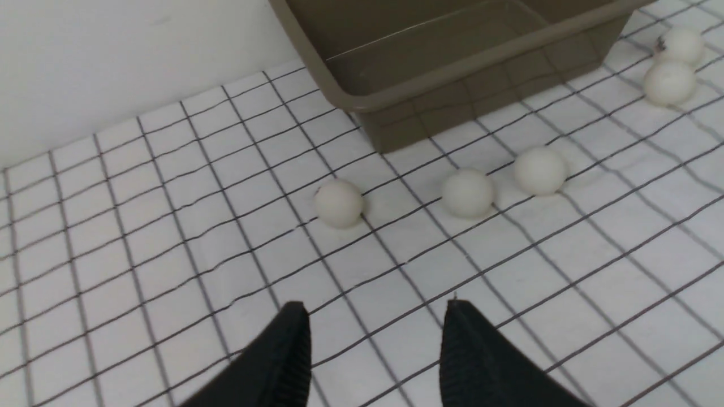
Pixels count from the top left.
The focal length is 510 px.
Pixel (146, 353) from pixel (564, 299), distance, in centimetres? 30.3 cm
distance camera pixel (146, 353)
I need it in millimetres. 378 mm
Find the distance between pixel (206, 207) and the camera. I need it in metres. 0.455 m
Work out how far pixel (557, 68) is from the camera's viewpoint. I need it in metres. 0.453 m
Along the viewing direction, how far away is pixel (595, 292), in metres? 0.355 m
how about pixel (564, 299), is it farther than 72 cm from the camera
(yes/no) no
